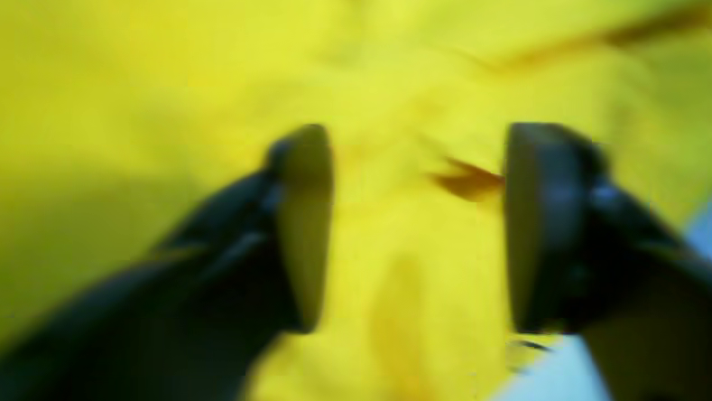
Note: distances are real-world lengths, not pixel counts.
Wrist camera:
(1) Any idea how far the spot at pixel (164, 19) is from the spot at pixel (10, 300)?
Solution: It's about 9.9 cm.
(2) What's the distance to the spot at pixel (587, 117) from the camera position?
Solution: The camera is 18.3 cm from the spot at pixel (587, 117).
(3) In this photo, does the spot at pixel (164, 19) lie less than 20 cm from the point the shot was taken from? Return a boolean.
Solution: true
